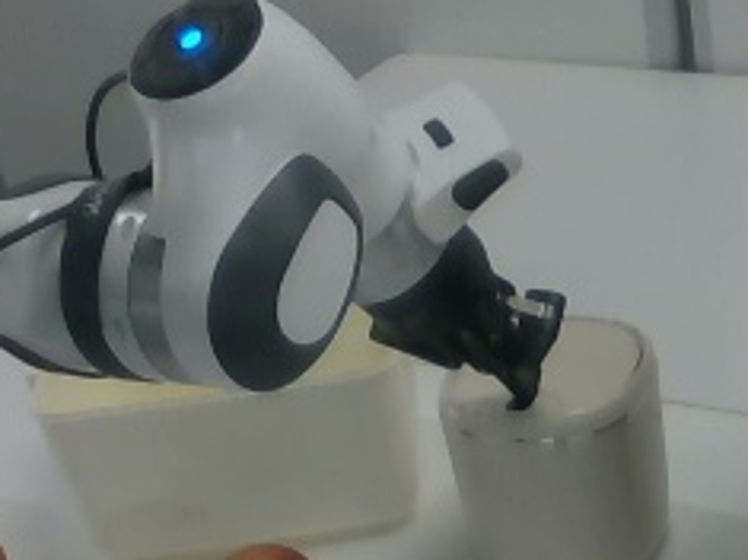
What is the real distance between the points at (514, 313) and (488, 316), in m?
0.015
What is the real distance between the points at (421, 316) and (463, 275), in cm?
3.2
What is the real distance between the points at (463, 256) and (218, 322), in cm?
19.7
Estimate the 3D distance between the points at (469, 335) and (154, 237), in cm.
24.2
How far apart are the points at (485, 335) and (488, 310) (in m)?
0.031
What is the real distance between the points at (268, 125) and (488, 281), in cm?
20.5
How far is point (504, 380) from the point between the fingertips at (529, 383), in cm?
2.9
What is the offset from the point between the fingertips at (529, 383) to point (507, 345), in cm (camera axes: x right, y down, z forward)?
-1.1, -2.0, -4.6
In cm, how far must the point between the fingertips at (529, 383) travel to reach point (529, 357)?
6.9
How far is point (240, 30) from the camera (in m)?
0.881
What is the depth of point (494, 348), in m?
1.116
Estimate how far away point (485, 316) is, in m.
1.083
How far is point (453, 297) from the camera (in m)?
1.045
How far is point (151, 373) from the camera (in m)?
0.922
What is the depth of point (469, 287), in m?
1.051
